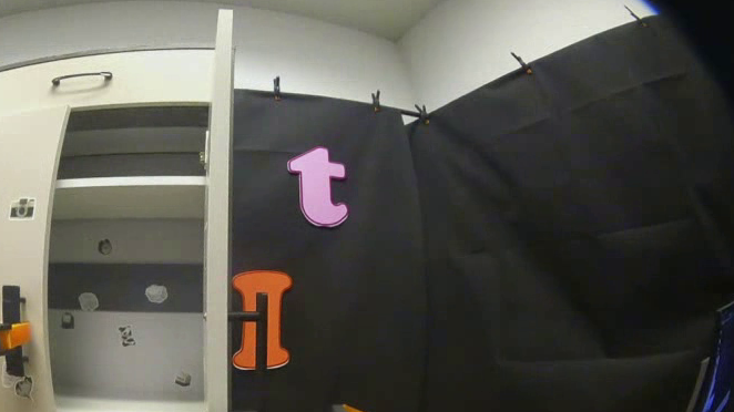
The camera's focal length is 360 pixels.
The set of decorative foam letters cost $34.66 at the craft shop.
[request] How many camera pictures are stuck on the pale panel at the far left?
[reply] Just one
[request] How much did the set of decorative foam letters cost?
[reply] The set cost $34.66.
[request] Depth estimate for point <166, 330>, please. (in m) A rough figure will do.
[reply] 0.52 meters
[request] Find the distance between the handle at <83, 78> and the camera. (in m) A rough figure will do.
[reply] 0.35 meters
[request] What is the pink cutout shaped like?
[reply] It is shaped like a lowercase letter t.
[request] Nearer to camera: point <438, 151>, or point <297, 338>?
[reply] point <297, 338>
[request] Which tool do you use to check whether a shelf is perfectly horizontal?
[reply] A spirit level
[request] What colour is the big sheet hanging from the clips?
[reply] The hanging sheet is black.
